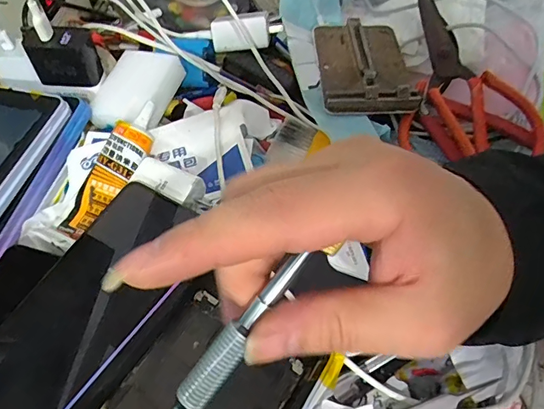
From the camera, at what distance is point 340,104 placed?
1.192 ft

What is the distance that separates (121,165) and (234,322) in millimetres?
205

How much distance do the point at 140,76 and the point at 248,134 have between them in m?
0.111

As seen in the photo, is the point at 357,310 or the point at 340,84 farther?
the point at 340,84

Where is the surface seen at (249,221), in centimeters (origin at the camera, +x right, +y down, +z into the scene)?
(-0.6, 0.5, 12.4)

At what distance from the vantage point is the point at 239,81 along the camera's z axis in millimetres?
395

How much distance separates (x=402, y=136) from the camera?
377 millimetres

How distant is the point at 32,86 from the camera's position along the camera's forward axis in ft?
1.288

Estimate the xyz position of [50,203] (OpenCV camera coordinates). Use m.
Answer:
(-0.171, -0.001, 0.337)

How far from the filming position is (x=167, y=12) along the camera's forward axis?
475 millimetres

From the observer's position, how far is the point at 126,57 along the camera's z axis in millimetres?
401

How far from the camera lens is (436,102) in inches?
14.93

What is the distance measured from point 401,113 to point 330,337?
0.266 m

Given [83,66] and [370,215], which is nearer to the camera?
[370,215]

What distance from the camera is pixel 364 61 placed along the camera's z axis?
0.384 meters

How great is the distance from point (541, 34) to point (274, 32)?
260mm

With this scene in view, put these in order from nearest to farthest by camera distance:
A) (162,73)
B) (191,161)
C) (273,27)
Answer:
(191,161) → (162,73) → (273,27)

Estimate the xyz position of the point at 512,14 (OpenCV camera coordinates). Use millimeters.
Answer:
(222, -175, 402)

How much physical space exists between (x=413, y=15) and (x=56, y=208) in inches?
14.14

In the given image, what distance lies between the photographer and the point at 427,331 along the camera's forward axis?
14.6 cm

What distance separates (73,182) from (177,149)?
84mm

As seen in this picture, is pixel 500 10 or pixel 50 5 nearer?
pixel 500 10

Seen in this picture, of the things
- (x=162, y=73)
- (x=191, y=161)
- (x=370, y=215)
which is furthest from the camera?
(x=162, y=73)
